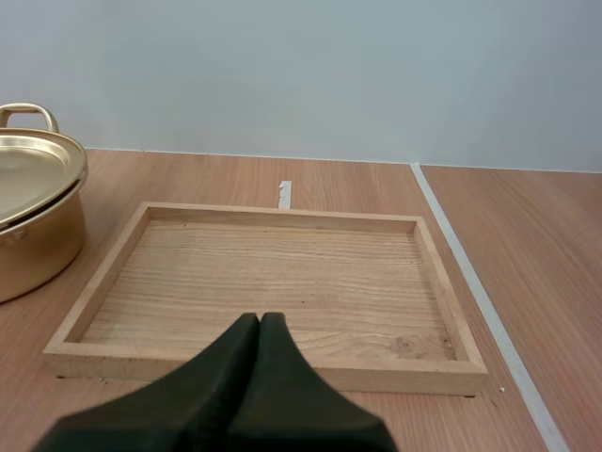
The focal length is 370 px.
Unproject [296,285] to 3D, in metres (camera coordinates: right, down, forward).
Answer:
(-0.005, 0.043, 0.282)

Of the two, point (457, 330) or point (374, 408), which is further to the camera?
point (457, 330)

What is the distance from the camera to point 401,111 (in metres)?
0.429

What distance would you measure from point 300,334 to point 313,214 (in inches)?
4.84

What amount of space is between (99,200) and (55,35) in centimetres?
18.0

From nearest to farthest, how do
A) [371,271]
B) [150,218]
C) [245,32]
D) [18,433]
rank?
1. [18,433]
2. [371,271]
3. [150,218]
4. [245,32]

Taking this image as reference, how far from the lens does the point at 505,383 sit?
23.2 cm

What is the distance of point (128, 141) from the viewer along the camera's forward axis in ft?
1.498

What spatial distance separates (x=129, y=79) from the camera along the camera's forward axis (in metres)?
0.408

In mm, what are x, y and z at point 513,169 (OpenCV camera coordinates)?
(276, -79, 475)

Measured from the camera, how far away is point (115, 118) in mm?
438

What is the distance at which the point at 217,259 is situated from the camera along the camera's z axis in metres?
0.301

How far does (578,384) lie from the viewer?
0.770ft

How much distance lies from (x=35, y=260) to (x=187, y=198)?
15.4 centimetres

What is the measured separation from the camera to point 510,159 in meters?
0.467

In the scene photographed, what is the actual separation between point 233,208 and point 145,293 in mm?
108

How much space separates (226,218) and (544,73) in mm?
379

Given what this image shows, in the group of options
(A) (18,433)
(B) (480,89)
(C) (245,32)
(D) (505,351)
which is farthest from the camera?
(B) (480,89)

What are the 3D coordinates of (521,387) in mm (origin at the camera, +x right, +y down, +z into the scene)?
(140, 101, 231)

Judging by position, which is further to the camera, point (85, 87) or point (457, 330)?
point (85, 87)

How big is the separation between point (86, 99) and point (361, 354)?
418mm

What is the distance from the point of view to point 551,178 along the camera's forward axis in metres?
0.462

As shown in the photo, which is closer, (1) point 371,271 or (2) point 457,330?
(2) point 457,330
